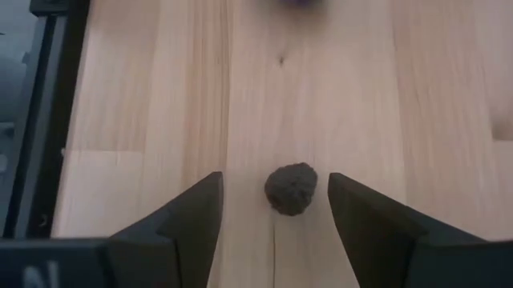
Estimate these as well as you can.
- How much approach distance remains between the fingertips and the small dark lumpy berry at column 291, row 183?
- The fingertips would come level with the small dark lumpy berry at column 291, row 183 after a forward move of 9 mm.
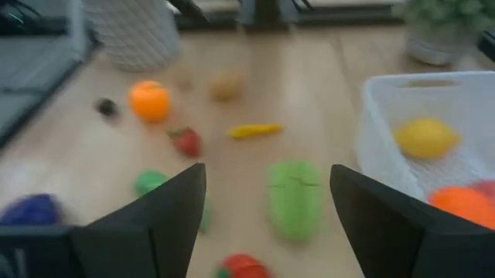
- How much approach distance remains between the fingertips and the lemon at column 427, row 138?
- The fingertips would come level with the lemon at column 427, row 138 after a forward move of 145 mm.
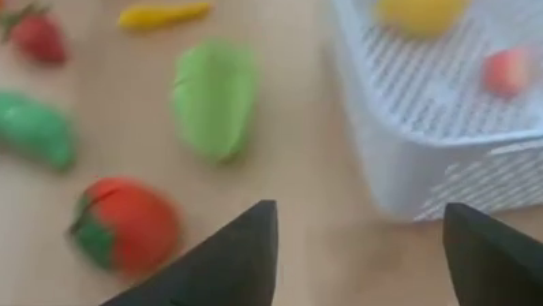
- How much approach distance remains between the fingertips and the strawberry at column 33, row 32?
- The fingertips would come level with the strawberry at column 33, row 32 after a forward move of 201 mm.
